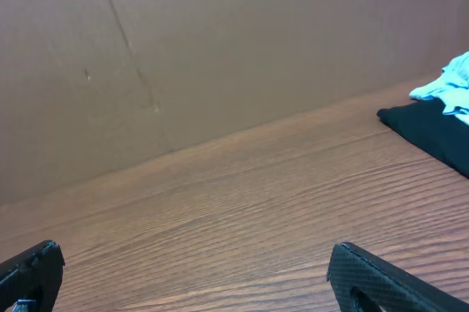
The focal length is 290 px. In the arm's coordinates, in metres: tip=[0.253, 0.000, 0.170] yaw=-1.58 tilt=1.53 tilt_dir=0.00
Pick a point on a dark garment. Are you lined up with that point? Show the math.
Dark garment: pixel (437, 132)
Where the gripper would land if lowered straight down: below the image
Gap right in the image ≈ 0.288 m
Gap up in the image ≈ 0.294 m
Image right, in the arm's axes = (cos(yaw), sin(yaw)) = (cos(-1.58), sin(-1.58)) = (-0.009, -1.000)
Image up, in the arm's axes = (-sin(yaw), cos(yaw)) = (1.000, -0.009)
Move = gap right · image right + gap up · image up = 0.288 · (-0.009, -1.000) + 0.294 · (1.000, -0.009) = (0.291, -0.291) m
Target = tip + move = (0.253, 0.000) + (0.291, -0.291) = (0.544, -0.291) m
Length of the move = √(0.291² + (-0.291)²) = 0.412 m
Lined up (within 0.02 m)? 0.412 ≥ 0.02, so no
